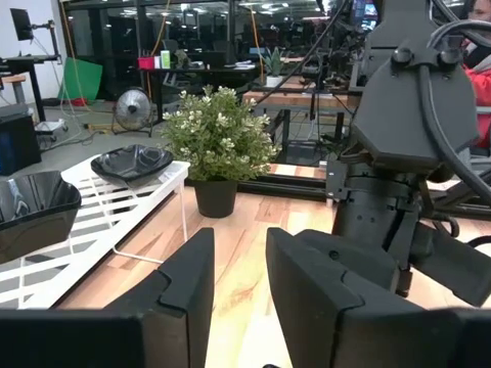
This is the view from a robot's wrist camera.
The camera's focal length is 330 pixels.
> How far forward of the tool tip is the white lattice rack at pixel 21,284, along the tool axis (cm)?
9
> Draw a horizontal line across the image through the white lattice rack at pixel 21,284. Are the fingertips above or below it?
above
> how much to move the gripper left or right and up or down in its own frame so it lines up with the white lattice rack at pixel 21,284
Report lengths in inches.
left by 5, down by 3
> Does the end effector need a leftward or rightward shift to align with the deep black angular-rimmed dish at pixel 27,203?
left
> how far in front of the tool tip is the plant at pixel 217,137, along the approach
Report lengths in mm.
406
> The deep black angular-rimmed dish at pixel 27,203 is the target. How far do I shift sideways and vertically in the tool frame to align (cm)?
left by 17, down by 6
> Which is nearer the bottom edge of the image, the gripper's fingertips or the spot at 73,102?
the gripper's fingertips
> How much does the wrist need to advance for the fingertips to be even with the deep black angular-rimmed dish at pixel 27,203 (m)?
0.17
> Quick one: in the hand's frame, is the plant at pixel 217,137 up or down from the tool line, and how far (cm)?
down by 5
